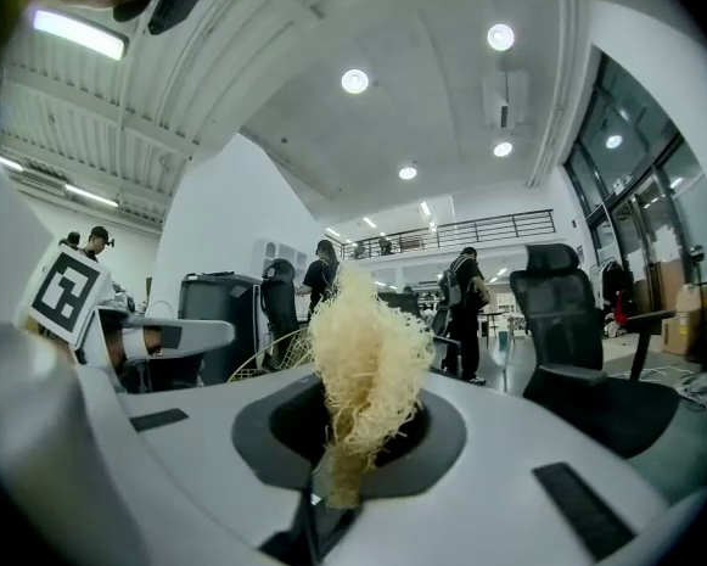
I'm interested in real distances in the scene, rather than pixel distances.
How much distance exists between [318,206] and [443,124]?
5415mm

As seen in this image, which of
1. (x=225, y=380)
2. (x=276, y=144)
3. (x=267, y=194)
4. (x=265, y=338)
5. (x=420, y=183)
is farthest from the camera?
(x=420, y=183)

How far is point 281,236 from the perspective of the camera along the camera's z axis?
2.99m

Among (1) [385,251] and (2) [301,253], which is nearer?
(2) [301,253]

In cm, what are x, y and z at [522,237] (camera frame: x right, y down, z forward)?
(436.3, -110.2, 363.0)

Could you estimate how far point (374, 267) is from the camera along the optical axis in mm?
6141

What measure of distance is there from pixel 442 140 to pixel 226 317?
19.316ft

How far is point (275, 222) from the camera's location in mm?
2883

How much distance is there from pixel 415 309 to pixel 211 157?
7.747 feet

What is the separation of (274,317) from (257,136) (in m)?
5.76

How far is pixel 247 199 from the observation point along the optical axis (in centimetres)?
239.3

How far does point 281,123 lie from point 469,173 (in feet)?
18.27

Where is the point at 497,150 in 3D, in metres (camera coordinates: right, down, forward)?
(3.516, -3.199, 3.129)

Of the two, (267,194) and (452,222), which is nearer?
(267,194)

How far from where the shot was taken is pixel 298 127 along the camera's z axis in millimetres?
3884

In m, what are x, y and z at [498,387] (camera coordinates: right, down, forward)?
(1.414, 1.058, 1.405)

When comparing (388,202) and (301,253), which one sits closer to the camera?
(301,253)

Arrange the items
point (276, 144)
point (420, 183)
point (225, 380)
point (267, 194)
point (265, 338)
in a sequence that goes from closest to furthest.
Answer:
point (225, 380)
point (265, 338)
point (267, 194)
point (276, 144)
point (420, 183)

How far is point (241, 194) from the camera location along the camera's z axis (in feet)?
7.50

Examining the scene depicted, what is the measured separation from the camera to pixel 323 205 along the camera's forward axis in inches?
285.96

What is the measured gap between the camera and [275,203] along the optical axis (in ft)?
9.49

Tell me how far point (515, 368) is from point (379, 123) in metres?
5.64

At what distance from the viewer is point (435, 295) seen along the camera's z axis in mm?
5261
